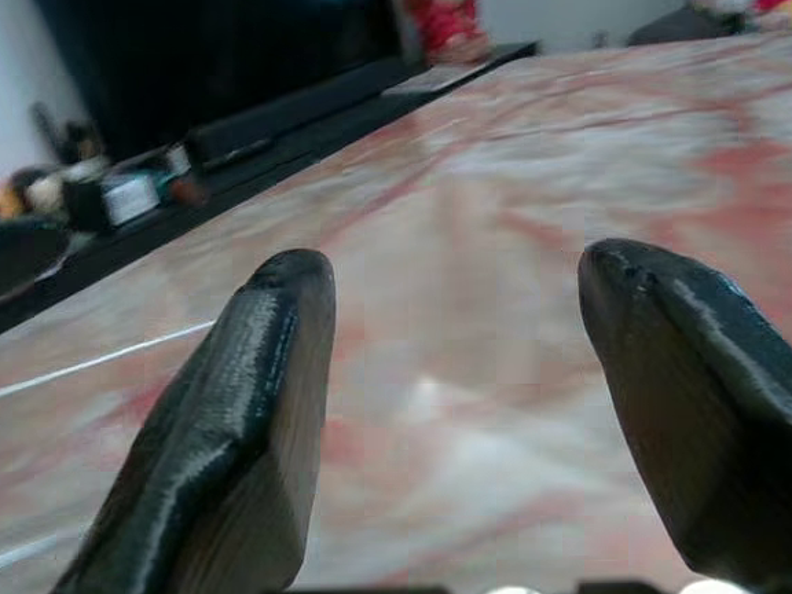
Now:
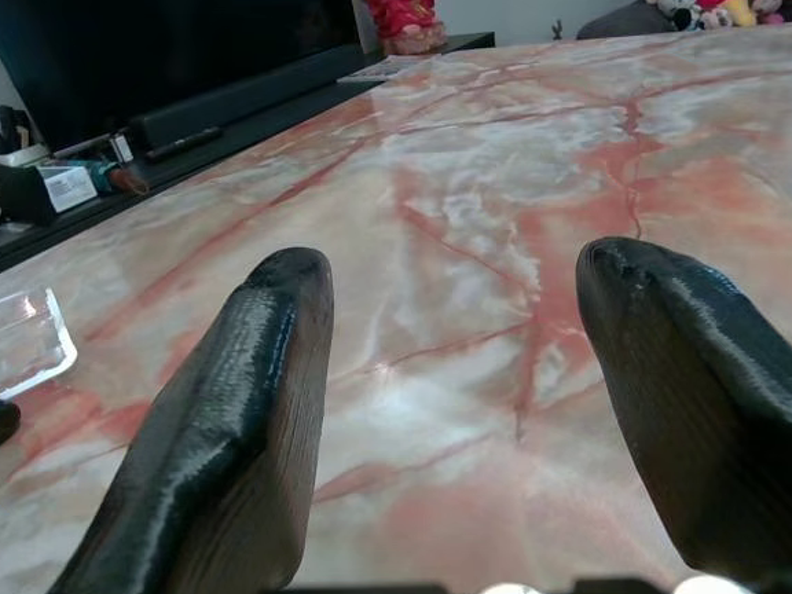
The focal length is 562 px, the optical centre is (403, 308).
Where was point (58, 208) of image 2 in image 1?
[122, 218]
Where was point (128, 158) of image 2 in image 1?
[187, 169]
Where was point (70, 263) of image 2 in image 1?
[168, 271]
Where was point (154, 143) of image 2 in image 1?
[209, 155]
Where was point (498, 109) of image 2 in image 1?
[586, 115]
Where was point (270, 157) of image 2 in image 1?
[352, 165]
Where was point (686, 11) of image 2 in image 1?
[739, 16]
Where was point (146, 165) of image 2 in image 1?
[203, 176]
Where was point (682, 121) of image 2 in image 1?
out of view
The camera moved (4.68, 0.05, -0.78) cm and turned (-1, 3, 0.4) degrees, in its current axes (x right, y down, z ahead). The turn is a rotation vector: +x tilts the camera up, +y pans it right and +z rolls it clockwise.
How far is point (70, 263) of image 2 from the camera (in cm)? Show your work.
Same point in image 1: (168, 271)
Lens distortion: small
Without the rotation = (168, 271) rotated by (1, -3, -0.4) degrees = (132, 262)
Shift in x = 132 - 70 = 62 px
Pixels from centre = 132 - 403 = -271 px
Depth = (focal length · move right - pixels from centre · move ahead) / shift = (562 · 4.68 - (-271) · (-0.78)) / 62 = (2630.16 - 211.38) / 62 = 2418.78 / 62 = 39.0 cm
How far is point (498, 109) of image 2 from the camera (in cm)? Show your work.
Same point in image 1: (586, 115)
Lens distortion: small
Without the rotation = (586, 115) rotated by (1, -3, -0.4) degrees = (554, 106)
Shift in x = 554 - 498 = 56 px
Pixels from centre = 554 - 403 = 151 px
Depth = (focal length · move right - pixels from centre · move ahead) / shift = (562 · 4.68 - 151 · (-0.78)) / 56 = (2630.16 - (-117.78)) / 56 = 2747.94 / 56 = 49.1 cm
